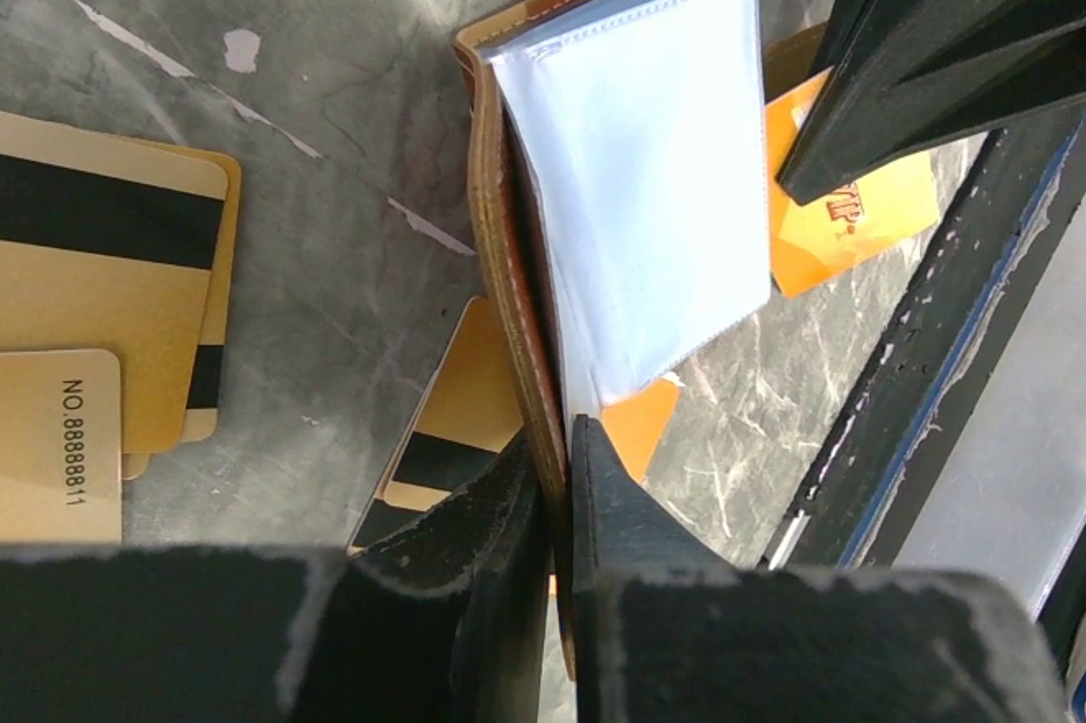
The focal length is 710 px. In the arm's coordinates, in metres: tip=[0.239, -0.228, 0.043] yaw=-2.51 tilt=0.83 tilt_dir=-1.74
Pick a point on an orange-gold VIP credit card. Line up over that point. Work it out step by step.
Orange-gold VIP credit card: at (9, 416)
Where the gripper would land: (481, 379)
Error right in the image ≈ -0.089 m
Error up in the image ≈ 0.018 m, ignoring height (the point only appears below the landing spot because of the viewpoint)
Image right, in the arm's axes = (cos(yaw), sin(yaw)) = (cos(-2.51), sin(-2.51)) = (-0.807, -0.590)
Image up, in the arm's axes = (-sin(yaw), cos(yaw)) = (0.590, -0.807)
Move = error right × image right + error up × image up = -0.089 × (-0.807, -0.590) + 0.018 × (0.590, -0.807) = (0.082, 0.038) m
Target = tip + move = (0.239, -0.228) + (0.082, 0.038) = (0.321, -0.190) m
Distance to move = √(0.082² + 0.038²) = 0.090 m
Already lined up (within 0.02 m)? 0.090 ≥ 0.02, so no
